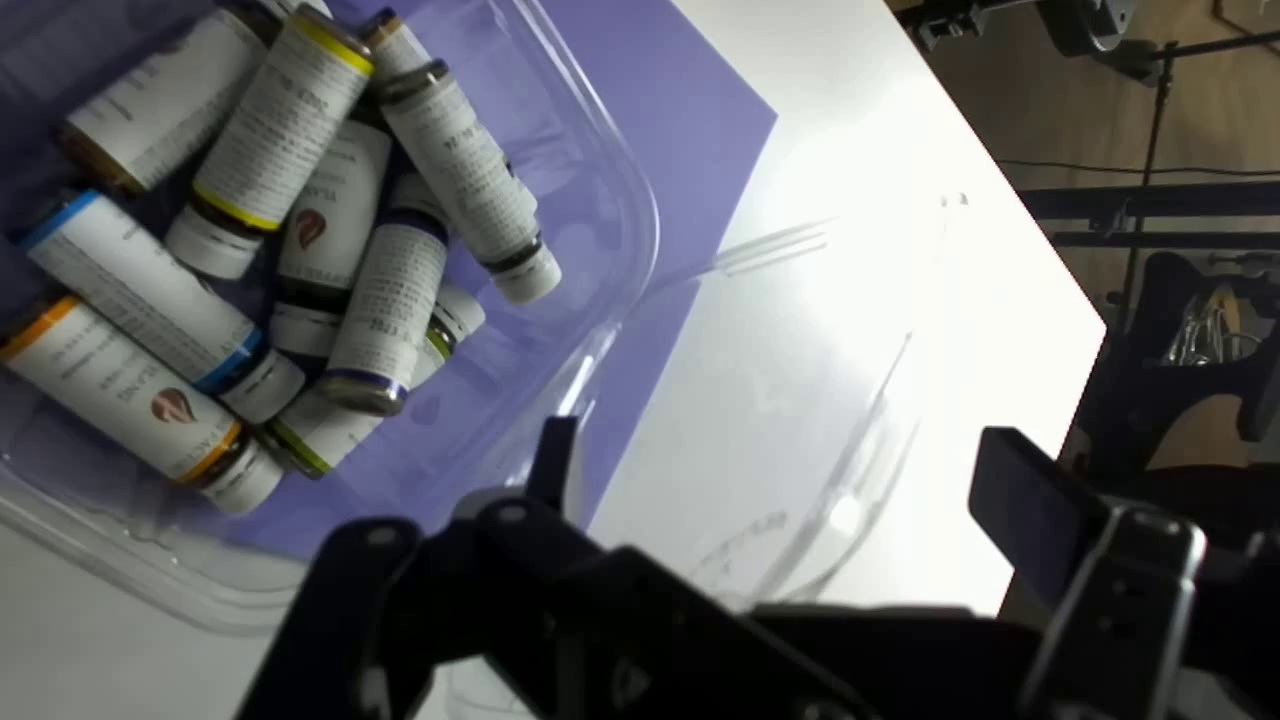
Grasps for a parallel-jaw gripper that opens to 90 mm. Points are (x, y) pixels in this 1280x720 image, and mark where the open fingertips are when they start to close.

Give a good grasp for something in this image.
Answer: [[315, 281], [449, 337]]

